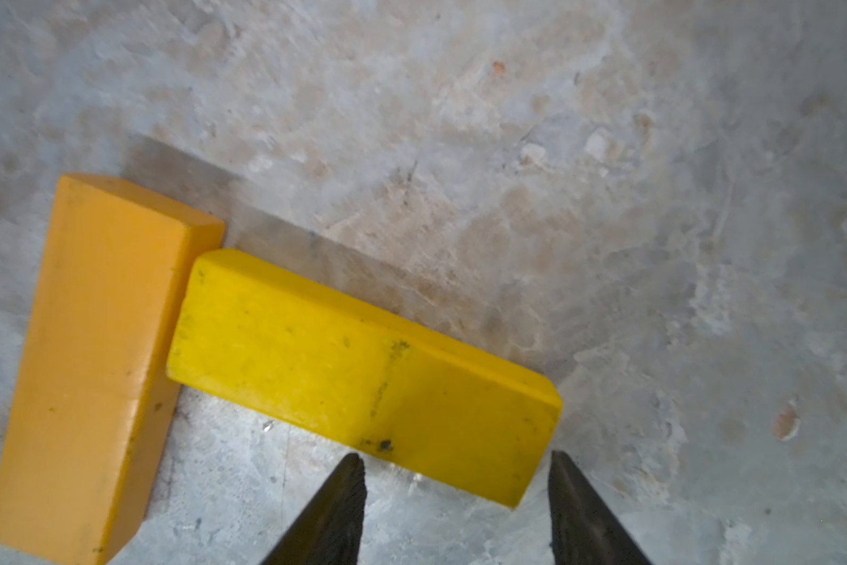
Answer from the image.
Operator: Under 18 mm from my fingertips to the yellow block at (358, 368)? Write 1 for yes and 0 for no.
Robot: 0
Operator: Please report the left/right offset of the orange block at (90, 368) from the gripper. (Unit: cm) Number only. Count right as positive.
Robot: -8.7
